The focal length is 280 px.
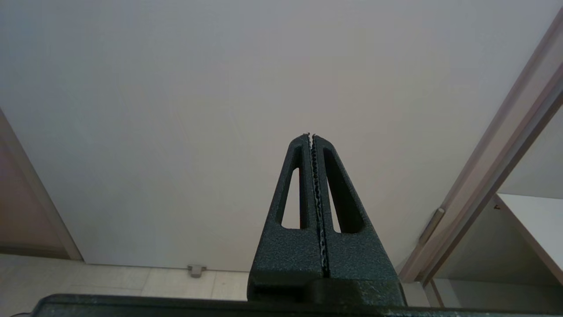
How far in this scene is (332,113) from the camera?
0.51m

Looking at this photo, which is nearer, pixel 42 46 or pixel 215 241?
pixel 42 46

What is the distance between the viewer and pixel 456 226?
0.66 metres

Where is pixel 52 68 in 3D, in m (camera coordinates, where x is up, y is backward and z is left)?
(0.158, -0.475, 0.390)

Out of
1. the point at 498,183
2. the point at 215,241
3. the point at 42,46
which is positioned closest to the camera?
the point at 42,46

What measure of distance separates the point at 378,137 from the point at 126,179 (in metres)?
0.54

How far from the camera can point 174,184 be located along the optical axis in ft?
2.04

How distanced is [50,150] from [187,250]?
0.40 meters

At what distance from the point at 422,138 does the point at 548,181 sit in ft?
0.93

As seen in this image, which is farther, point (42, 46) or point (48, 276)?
point (48, 276)

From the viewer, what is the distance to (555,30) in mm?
414

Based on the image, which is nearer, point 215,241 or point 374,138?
point 374,138

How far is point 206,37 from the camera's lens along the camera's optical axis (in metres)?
0.44

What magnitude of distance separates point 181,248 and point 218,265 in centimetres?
11.9

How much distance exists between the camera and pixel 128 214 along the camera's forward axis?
685 millimetres

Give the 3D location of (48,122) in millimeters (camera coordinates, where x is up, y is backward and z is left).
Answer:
(75, -539, 448)

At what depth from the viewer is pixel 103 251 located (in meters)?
0.79

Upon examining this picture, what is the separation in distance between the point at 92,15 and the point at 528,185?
847mm

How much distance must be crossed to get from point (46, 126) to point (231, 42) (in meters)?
0.41

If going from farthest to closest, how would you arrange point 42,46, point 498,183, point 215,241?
point 215,241, point 498,183, point 42,46

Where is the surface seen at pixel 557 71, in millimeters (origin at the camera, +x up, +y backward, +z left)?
(142, -439, -436)

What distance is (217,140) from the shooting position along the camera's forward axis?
55.2 centimetres

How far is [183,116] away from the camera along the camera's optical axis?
1.712 ft
